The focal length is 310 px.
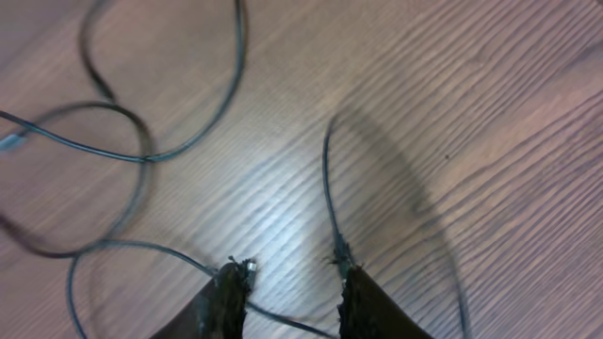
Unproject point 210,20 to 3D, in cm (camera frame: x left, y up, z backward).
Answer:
(8.8, 14.8, -30.3)

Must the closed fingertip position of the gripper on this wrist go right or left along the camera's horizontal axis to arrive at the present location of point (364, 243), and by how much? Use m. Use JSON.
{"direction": "right", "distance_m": 0.056}

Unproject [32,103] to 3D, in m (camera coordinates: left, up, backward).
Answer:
(0.270, 0.066, -0.306)

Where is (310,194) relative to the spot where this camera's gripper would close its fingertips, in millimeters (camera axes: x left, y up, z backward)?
(-11, 11, -177)

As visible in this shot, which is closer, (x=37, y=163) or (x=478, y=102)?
(x=478, y=102)

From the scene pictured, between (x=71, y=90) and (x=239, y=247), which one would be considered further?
(x=71, y=90)

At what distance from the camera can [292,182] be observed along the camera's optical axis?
275mm

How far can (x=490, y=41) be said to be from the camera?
27.8 centimetres

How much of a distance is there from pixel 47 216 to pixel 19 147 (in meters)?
0.078

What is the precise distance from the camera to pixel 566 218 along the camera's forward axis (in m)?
0.253

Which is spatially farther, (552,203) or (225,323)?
(552,203)

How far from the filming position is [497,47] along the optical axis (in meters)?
0.277

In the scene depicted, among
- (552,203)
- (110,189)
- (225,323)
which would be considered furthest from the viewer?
(110,189)

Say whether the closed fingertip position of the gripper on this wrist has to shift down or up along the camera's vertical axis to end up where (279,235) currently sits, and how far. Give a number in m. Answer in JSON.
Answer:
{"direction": "down", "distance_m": 0.025}

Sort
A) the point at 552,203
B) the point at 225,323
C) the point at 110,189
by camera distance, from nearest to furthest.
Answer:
the point at 225,323
the point at 552,203
the point at 110,189

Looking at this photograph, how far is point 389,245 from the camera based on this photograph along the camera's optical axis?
0.261 meters

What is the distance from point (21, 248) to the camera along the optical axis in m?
0.287

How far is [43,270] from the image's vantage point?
282 mm

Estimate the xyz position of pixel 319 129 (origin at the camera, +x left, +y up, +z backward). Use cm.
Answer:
(-1.9, 3.5, -27.9)

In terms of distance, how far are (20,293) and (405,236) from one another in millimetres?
354

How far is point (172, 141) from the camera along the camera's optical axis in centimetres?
28.9

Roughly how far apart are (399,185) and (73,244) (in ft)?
0.999

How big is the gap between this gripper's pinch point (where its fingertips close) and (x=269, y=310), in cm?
19.0

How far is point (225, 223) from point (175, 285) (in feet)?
0.231

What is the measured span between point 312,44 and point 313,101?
0.185ft

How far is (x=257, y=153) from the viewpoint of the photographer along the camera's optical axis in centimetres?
28.1

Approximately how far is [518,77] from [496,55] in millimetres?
28
